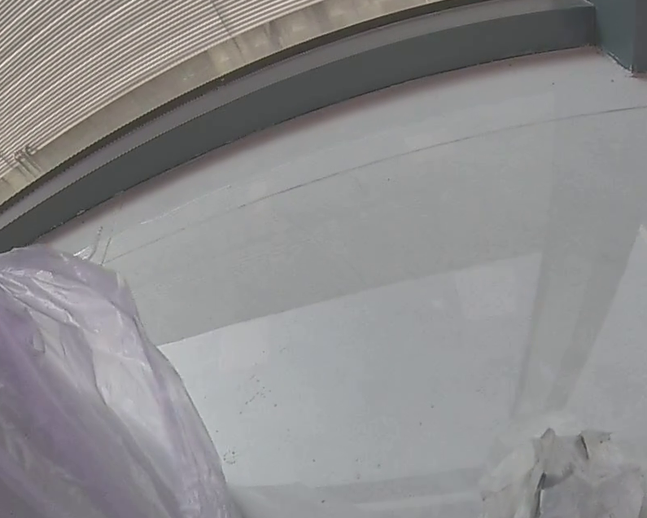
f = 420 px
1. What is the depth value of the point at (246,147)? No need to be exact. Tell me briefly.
The point at (246,147) has a depth from the camera of 51 centimetres.
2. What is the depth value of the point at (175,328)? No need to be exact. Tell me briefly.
The point at (175,328) has a depth from the camera of 35 centimetres.
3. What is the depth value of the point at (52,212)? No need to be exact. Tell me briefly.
The point at (52,212) has a depth from the camera of 56 centimetres.
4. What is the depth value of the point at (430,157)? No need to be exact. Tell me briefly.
The point at (430,157) has a depth from the camera of 39 centimetres.
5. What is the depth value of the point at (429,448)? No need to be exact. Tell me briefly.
The point at (429,448) has a depth from the camera of 22 centimetres.
